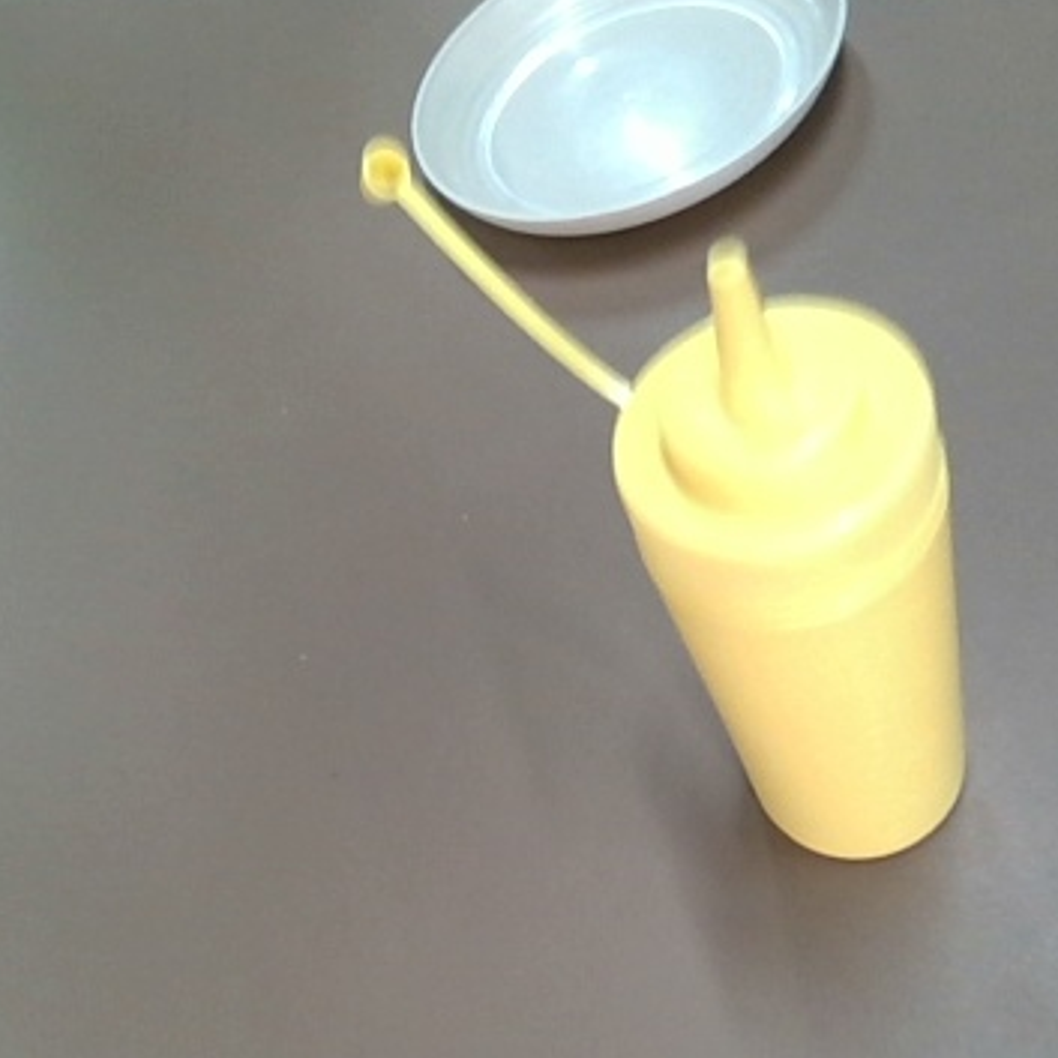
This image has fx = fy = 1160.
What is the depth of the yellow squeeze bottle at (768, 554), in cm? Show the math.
True size ≈ 5.7 cm
Edges: (650, 577), (948, 520)
Size in the image = √((948 − 650)² + (577 − 520)²) = 303 px
Depth = focal length × true size ÷ size in the image = 1160 × 5.7 ÷ 303 = 21.8 cm
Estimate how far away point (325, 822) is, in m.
0.405
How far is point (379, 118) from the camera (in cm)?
58.9
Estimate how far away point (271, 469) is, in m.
0.495
